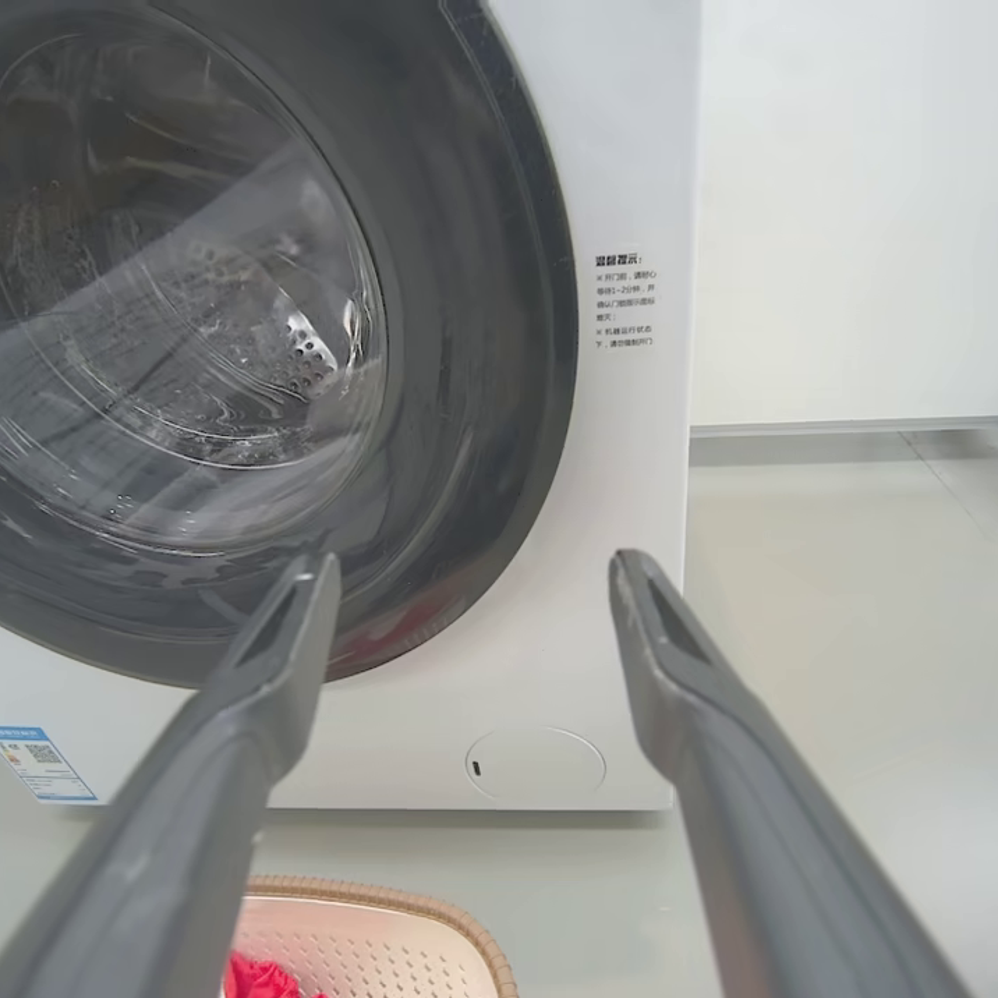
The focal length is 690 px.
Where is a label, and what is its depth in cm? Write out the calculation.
Position in the image: (629, 315)
Opposite edges: (626, 251), (626, 350)
Size in the image = 350 - 251 = 99 px
Real size ≈ 4.9 cm
Distance = focal length × real size / size in the image = 690 × 4.9 / 99 = 34.2 cm
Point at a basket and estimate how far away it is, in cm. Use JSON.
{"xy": [375, 945], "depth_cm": 45.6}
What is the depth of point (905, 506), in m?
1.003
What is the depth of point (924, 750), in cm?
65.1
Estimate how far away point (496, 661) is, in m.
0.508
